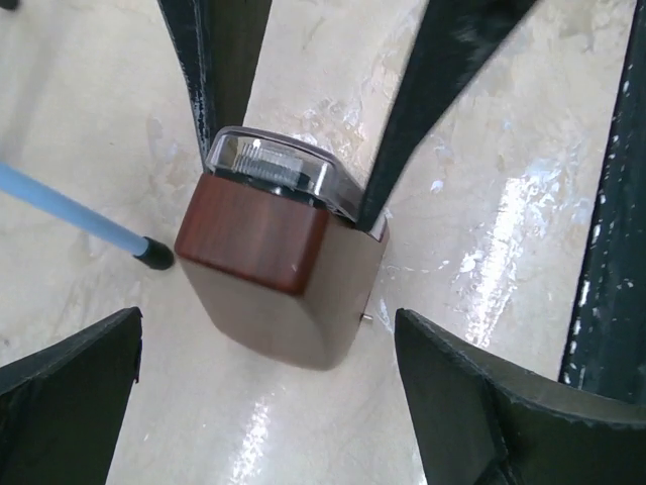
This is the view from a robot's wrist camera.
[request] Depth reading at pixel x=292, y=302 (m)?
[reply] 0.118
[request] Are the camera and pixel x=423, y=256 separated by more than 0.22 m?
[reply] yes
[request] Please tell me the depth of pixel x=268, y=296 as seen from the camera. Report lengths in m.
[reply] 0.117
[request] Depth-wise, which is further back, pixel x=514, y=184 or pixel x=107, y=429?
[reply] pixel x=514, y=184
[request] Which is nearer to us in this shot, pixel x=247, y=139 or pixel x=55, y=142?
[reply] pixel x=247, y=139
[request] Q: distance between pixel x=247, y=139 and pixel x=268, y=296 (m)?
[reply] 0.043
